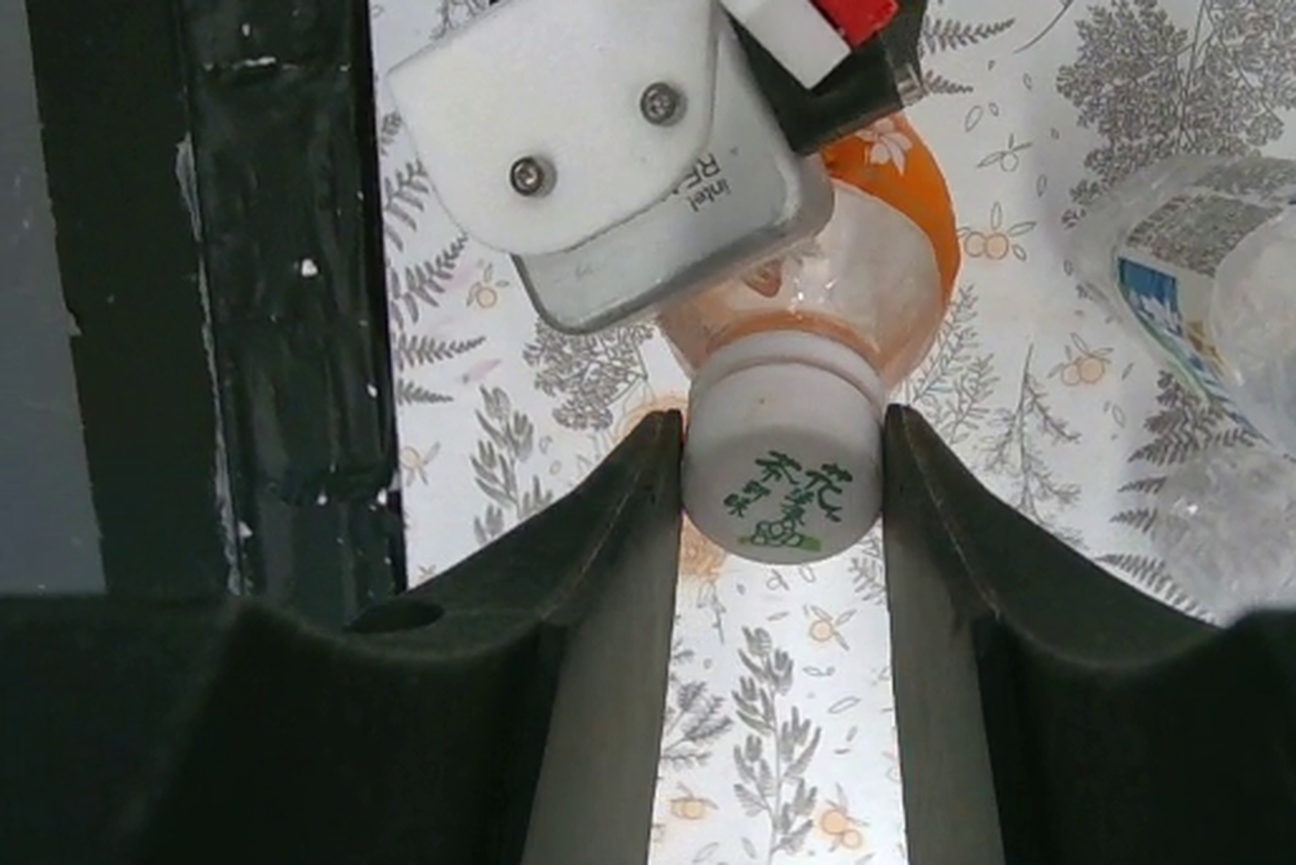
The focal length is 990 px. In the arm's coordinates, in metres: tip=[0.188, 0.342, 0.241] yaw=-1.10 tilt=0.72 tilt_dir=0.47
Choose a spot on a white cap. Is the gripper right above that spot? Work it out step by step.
White cap: at (782, 424)
Going straight down, the gripper lands at: (783, 430)
Gap right in the image: about 0.000 m
Gap up in the image: about 0.005 m
Image right, in the arm's axes = (cos(yaw), sin(yaw)) = (cos(-1.10), sin(-1.10)) = (0.454, -0.891)
Image up, in the arm's axes = (-sin(yaw), cos(yaw)) = (0.891, 0.454)
Move = gap right * image right + gap up * image up = 0.000 * (0.454, -0.891) + 0.005 * (0.891, 0.454) = (0.004, 0.002) m
Target = tip + move = (0.188, 0.342) + (0.004, 0.002) = (0.192, 0.344) m
Distance to move = sqrt(0.004^2 + 0.002^2) = 0.004 m
Lined up (within 0.02 m)? 0.004 < 0.02, so yes
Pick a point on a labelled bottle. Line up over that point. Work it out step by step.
Labelled bottle: at (1249, 533)
Going straight down, the gripper lands at: (783, 430)
Gap right in the image: about 0.172 m
Gap up in the image: about -0.102 m
Image right, in the arm's axes = (cos(yaw), sin(yaw)) = (cos(-1.10), sin(-1.10)) = (0.454, -0.891)
Image up, in the arm's axes = (-sin(yaw), cos(yaw)) = (0.891, 0.454)
Move = gap right * image right + gap up * image up = 0.172 * (0.454, -0.891) + (-0.102) * (0.891, 0.454) = (-0.013, -0.200) m
Target = tip + move = (0.188, 0.342) + (-0.013, -0.200) = (0.175, 0.142) m
Distance to move = sqrt((-0.013)^2 + (-0.200)^2) = 0.200 m
Lined up already (within 0.02 m)? 0.200 >= 0.02, so no
